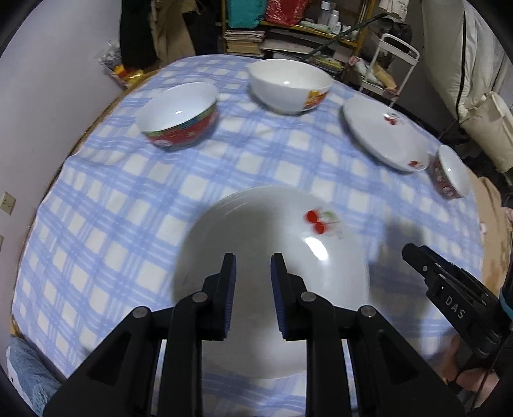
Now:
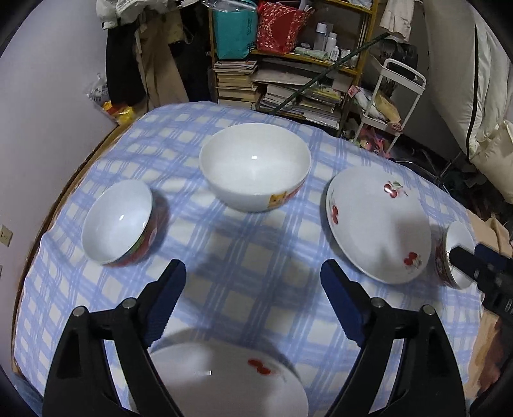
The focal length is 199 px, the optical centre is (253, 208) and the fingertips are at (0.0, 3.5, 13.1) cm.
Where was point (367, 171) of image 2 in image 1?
[370, 102]
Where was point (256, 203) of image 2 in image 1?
[294, 100]
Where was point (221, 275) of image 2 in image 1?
[271, 152]
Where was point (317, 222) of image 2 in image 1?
[339, 126]
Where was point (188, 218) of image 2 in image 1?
[237, 116]
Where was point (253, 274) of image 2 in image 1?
[297, 150]
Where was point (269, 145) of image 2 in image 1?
[297, 73]
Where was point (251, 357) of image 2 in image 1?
[306, 210]
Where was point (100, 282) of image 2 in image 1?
[144, 172]
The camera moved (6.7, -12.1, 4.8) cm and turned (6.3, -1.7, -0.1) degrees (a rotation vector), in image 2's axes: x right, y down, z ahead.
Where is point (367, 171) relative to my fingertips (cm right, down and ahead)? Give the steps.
Same point in image 1: (370, 102)
Lens distortion: too large to triangulate
Estimated depth ~ 28.0 cm
Right of the camera ~ 18.4 cm
Down from the camera ~ -6.0 cm
Offset = (right, down, depth) - fingertips = (18.4, -6.0, 28.0) - (0.0, 3.5, 13.1) = (18.4, -9.5, 14.9) cm
Between the fingers? no
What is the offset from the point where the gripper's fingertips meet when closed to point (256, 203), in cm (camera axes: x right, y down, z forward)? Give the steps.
Same point in image 1: (294, 100)
Lens distortion: too large to triangulate
Estimated depth ~ 20.8 cm
Right of the camera = (x - centre x) * depth / focal length = (256 - 253) * 20.8 / 199 = 0.3 cm
Down from the camera = (y - centre y) * depth / focal length = (203 - 208) * 20.8 / 199 = -0.5 cm
Offset = (right, down, depth) - fingertips = (0.3, -0.5, 20.8) - (0.0, 3.5, 13.1) = (0.3, -4.0, 7.7) cm
Between the fingers? no
